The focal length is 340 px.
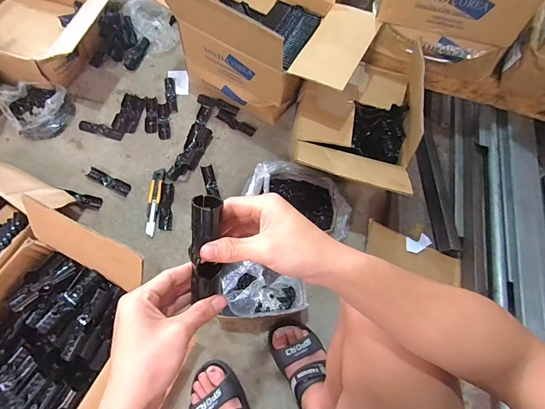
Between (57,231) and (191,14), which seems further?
(191,14)

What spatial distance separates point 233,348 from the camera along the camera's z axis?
0.78 m

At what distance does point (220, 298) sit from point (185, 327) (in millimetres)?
50

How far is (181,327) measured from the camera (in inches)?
12.16

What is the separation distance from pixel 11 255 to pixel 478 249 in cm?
106.4

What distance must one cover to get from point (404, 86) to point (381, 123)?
0.470ft

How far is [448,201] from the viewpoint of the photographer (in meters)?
0.90

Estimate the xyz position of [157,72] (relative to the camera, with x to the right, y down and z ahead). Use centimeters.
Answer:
(-36.9, -42.2, 105.3)

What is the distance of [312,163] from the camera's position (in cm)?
71.8

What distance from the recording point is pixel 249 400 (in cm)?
74.3

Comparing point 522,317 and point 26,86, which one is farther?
point 26,86

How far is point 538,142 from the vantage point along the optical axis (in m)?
0.96

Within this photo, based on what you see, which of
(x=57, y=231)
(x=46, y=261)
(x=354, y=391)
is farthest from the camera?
(x=46, y=261)

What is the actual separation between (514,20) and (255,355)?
927 millimetres

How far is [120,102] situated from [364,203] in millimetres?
778

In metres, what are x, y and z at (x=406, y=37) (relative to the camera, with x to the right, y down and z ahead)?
(0.330, -0.414, 0.824)

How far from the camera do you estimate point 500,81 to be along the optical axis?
89.3cm

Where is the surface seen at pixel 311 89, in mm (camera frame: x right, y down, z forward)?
(102, -305, 883)

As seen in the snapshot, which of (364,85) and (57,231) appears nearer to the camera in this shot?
(57,231)

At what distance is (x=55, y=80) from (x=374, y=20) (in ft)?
2.97

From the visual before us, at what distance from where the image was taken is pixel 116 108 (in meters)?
0.99

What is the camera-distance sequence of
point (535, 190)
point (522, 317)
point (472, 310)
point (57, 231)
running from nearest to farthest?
point (472, 310) → point (57, 231) → point (522, 317) → point (535, 190)

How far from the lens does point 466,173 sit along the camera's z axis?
3.091 feet
